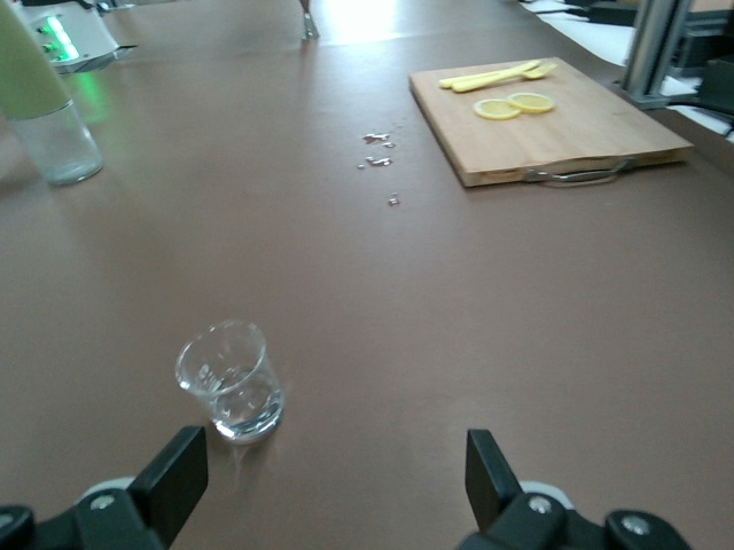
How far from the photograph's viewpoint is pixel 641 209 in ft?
1.327

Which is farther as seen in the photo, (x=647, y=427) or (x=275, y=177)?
(x=275, y=177)

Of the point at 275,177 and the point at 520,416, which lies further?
the point at 275,177

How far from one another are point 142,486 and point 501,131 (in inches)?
19.56

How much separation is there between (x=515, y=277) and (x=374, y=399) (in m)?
0.153

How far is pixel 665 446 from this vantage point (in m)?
0.241

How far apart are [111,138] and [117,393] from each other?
0.488m

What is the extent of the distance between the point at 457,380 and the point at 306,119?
472mm

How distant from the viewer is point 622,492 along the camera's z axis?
22.5 centimetres

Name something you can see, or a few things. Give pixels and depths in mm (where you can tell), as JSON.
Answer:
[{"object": "small clear glass", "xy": [229, 380]}, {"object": "wooden cutting board", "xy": [598, 133], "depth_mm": 485}, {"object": "green-sleeved bottle", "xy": [39, 104], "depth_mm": 482}]

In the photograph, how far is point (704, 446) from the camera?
23.9 centimetres

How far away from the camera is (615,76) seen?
2.089 feet

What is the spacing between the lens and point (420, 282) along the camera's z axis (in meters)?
0.355

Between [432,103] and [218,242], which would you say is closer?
[218,242]

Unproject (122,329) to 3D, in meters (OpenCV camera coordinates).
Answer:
(-0.194, 0.041, 0.344)

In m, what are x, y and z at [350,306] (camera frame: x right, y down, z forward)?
(-0.015, 0.023, 0.342)

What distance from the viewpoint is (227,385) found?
27.8 centimetres

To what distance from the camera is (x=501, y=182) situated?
1.496 feet
